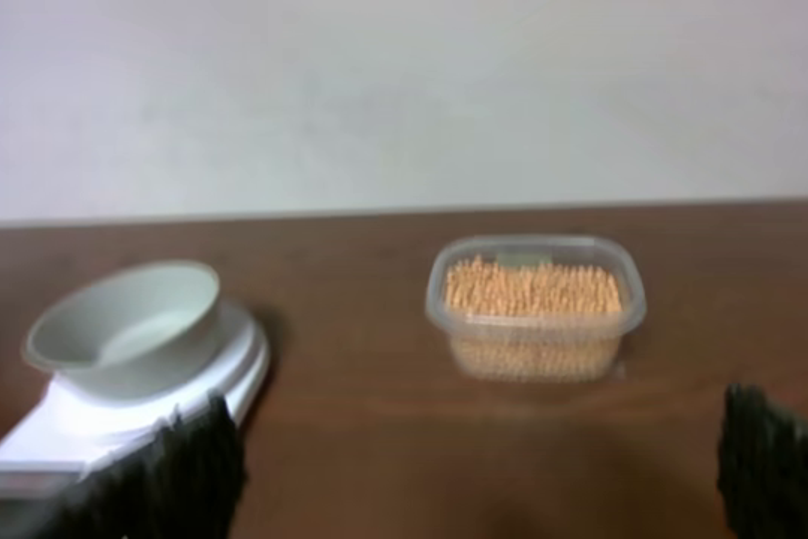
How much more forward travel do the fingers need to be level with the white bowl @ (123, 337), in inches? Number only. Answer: 9.7
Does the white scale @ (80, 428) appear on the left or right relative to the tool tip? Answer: left
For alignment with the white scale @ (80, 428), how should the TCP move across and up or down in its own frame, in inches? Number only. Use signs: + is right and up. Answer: [-10.5, -6.5]
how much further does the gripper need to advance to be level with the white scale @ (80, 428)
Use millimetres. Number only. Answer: 178
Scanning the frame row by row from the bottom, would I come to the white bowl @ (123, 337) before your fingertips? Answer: no
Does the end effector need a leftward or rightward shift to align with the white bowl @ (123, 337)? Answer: left
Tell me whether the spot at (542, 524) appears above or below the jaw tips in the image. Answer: below
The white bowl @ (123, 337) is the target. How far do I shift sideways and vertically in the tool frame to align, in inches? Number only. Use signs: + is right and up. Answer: [-10.7, -5.3]
